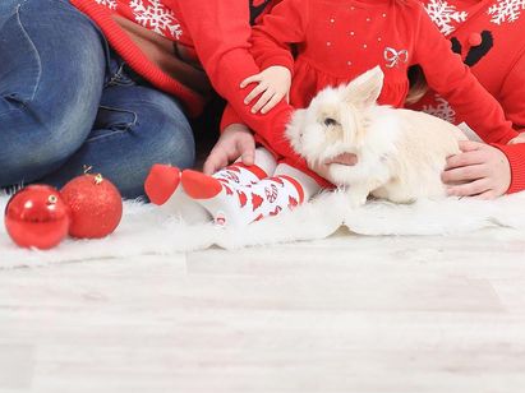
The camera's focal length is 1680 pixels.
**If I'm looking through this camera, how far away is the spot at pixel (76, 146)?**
About 2.43 meters.

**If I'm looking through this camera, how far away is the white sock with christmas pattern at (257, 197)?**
About 2.35 meters.

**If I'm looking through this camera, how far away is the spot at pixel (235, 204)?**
About 2.31 meters.

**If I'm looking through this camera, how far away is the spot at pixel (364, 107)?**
About 2.38 meters.

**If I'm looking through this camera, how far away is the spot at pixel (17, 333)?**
About 2.01 meters.

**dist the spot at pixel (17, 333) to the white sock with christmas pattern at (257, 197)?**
About 0.48 meters.

